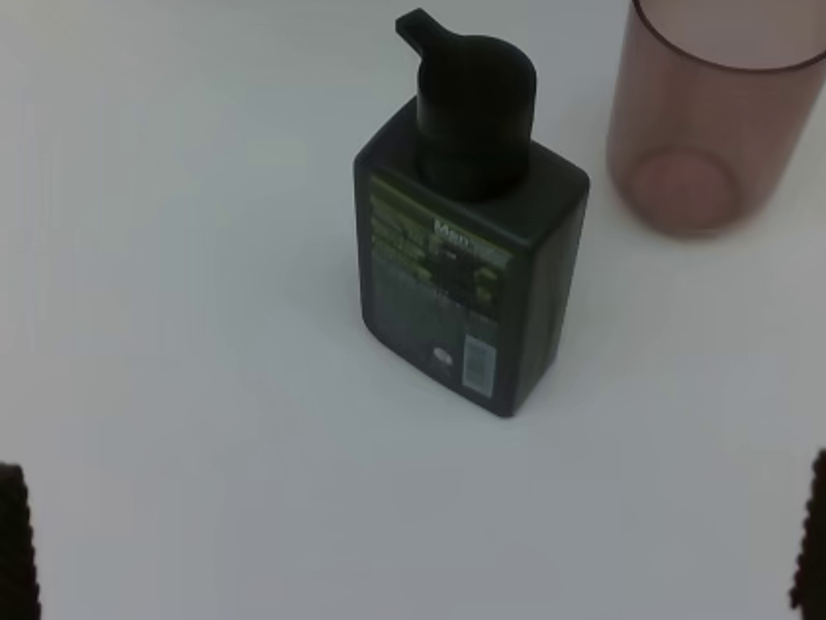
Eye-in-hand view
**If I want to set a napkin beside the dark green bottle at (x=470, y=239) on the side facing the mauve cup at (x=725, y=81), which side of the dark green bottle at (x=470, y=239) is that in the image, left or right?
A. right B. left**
A.

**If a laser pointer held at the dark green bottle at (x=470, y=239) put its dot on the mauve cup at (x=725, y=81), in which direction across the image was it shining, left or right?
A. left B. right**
B.

